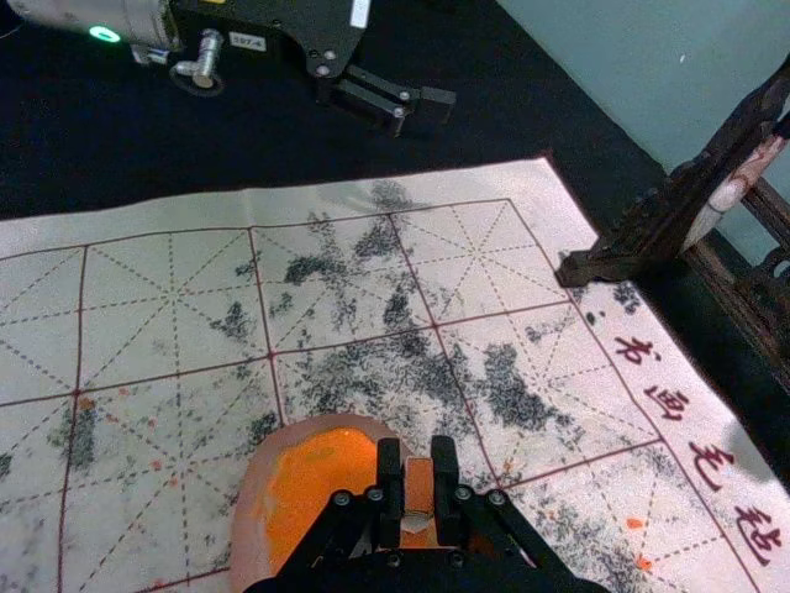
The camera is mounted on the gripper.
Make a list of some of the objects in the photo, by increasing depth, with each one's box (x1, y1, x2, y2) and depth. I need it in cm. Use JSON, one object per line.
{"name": "plate with orange paint", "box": [230, 414, 396, 593], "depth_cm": 22.0}
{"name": "calligraphy practice cloth", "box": [0, 159, 790, 593], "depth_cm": 26.5}
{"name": "dark carved wooden stand", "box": [557, 56, 790, 392], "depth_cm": 29.7}

